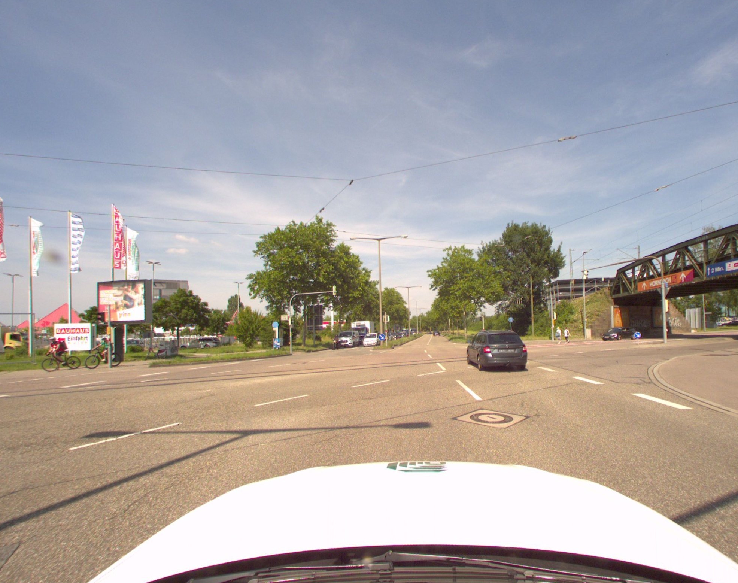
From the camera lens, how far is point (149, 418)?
7126mm

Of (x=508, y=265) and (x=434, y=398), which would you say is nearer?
(x=434, y=398)

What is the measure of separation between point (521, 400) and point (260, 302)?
34.2 m

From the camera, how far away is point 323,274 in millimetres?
36816

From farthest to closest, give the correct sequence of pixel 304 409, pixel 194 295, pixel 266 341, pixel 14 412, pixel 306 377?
pixel 266 341 → pixel 194 295 → pixel 306 377 → pixel 14 412 → pixel 304 409

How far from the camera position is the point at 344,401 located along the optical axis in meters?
7.70

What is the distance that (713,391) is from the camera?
22.8ft

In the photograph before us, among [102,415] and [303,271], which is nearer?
[102,415]

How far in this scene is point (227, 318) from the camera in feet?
250

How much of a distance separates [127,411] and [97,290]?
22693mm

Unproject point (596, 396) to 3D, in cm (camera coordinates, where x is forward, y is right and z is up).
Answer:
(696, 479, -217)

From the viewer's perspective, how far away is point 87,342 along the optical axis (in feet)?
97.0

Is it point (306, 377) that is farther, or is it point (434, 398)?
point (306, 377)

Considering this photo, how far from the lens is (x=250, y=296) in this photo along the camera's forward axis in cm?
3760

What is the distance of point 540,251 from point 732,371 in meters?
46.0

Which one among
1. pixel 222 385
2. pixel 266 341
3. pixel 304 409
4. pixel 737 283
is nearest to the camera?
pixel 304 409

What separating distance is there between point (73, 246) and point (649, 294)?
59.3m

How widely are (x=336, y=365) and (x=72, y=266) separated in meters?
27.7

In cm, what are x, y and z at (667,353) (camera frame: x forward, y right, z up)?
(1679, 1539, -309)

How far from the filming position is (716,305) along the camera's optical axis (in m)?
62.9

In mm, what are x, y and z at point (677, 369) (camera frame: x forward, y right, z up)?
(10568, 10080, -2481)

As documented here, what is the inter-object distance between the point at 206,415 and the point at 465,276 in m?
41.3

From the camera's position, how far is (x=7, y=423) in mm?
7340
